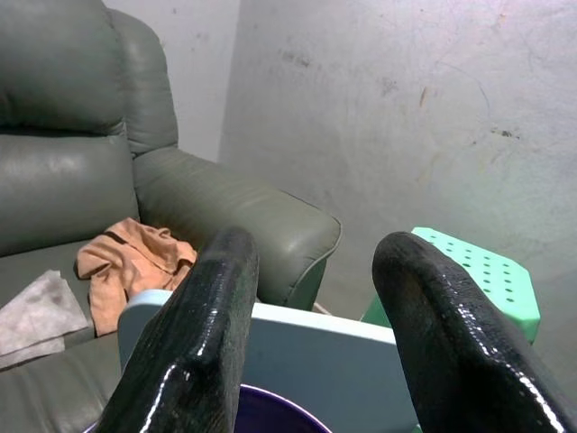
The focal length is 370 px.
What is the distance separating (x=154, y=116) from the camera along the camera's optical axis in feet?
3.250

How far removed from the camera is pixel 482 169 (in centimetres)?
89.4

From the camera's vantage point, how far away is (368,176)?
1.093 meters

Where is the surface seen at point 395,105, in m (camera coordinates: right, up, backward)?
(0.280, 0.305, -1.011)

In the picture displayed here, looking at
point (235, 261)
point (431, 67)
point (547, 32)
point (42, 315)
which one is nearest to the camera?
point (235, 261)

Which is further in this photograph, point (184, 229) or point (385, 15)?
point (385, 15)

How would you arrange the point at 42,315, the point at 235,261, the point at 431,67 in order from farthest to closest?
the point at 431,67 > the point at 42,315 > the point at 235,261

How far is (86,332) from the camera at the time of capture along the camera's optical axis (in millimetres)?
613

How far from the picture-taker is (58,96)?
801 mm

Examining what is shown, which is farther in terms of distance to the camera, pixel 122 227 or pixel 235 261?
pixel 122 227

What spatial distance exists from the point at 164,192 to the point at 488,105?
2.651ft

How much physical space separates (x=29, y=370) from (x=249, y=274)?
60.1cm

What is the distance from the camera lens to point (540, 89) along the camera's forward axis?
0.801 metres

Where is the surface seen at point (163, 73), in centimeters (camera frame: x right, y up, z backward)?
(-37.3, 40.7, -103.6)

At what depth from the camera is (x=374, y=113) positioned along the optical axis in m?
1.053

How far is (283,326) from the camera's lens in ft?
1.310

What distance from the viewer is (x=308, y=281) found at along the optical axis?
0.775 m

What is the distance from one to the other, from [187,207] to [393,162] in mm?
576

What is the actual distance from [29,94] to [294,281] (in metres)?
0.693

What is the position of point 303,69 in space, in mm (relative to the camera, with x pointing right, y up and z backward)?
(30, 479, -1193)

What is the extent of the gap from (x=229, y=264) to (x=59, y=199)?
89.0 centimetres

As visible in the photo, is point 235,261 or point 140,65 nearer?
point 235,261

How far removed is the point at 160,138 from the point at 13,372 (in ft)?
2.168
